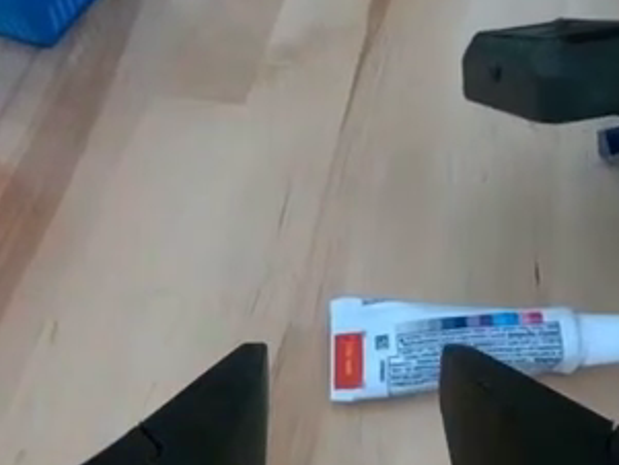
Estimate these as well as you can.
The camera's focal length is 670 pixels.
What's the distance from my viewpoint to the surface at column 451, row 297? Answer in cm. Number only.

25

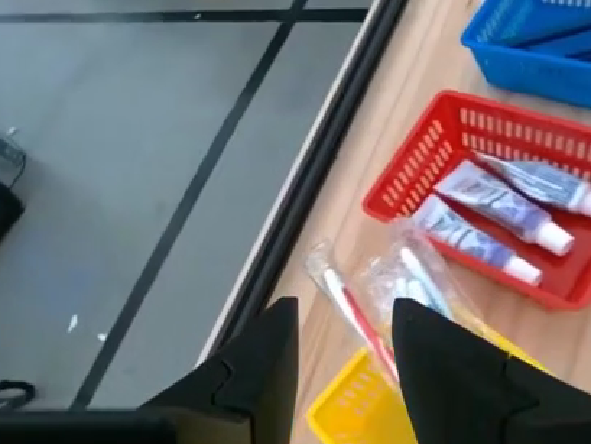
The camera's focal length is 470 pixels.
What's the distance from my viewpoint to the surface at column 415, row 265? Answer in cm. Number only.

27

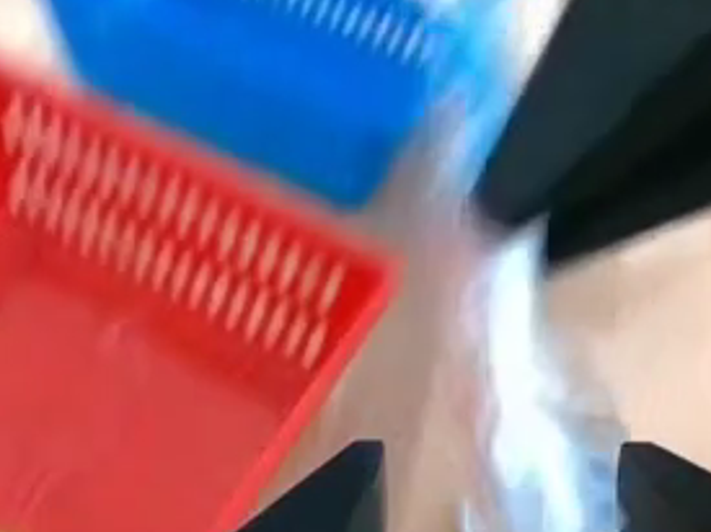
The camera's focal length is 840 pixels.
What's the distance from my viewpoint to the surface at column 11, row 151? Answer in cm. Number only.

28

